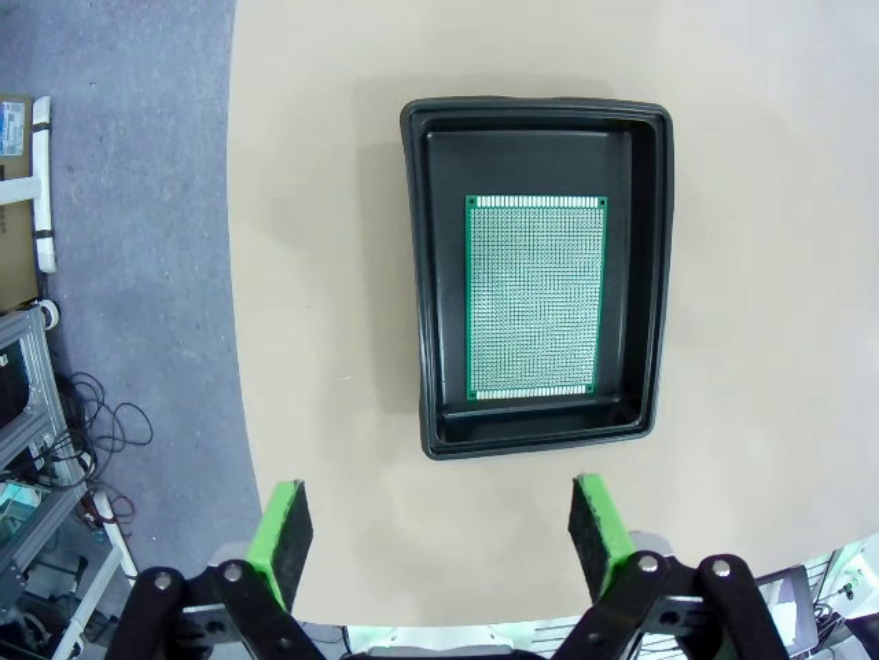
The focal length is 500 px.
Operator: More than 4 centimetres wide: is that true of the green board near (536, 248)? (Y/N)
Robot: Y.
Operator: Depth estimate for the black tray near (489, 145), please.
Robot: 24.4 centimetres.
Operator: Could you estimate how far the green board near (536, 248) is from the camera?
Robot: 26.5 centimetres.
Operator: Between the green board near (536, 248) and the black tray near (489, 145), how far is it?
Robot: 6.2 centimetres.
